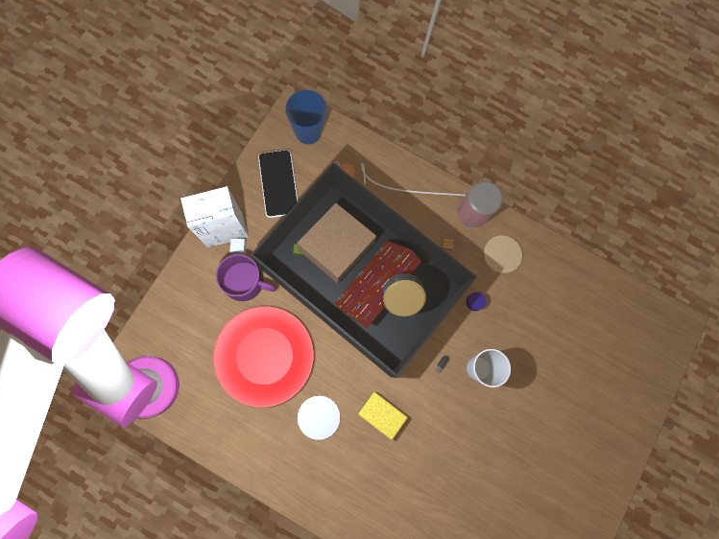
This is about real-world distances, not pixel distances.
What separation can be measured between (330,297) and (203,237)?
0.301 metres

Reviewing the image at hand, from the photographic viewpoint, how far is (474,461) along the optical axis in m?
1.133

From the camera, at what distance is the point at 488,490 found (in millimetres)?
1123

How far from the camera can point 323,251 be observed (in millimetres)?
1130

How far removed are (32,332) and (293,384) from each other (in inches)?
24.87

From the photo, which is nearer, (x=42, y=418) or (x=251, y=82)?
(x=42, y=418)

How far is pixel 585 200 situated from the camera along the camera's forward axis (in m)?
2.246

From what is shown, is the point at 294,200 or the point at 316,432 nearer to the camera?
the point at 316,432

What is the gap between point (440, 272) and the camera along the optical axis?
120.4 centimetres

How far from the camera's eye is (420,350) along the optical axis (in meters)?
1.172

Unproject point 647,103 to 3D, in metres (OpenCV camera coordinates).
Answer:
(1.264, -0.731, 2.350)

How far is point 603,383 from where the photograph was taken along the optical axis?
117.8cm

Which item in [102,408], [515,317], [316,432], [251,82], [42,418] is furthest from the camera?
[251,82]

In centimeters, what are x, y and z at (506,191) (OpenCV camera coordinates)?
(61.4, -32.7, 223.6)

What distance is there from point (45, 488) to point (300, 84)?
1.844m

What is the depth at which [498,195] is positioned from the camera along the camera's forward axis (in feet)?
3.719

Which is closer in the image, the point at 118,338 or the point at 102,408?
the point at 102,408

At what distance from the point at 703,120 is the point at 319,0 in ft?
5.811

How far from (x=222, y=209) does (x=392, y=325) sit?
0.438 metres

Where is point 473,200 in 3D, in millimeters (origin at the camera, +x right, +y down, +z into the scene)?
(241, -145, 1128)

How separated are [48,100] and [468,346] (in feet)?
6.719

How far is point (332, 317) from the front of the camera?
3.846 ft

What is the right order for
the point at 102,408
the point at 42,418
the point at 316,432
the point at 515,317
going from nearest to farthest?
the point at 42,418 < the point at 102,408 < the point at 316,432 < the point at 515,317
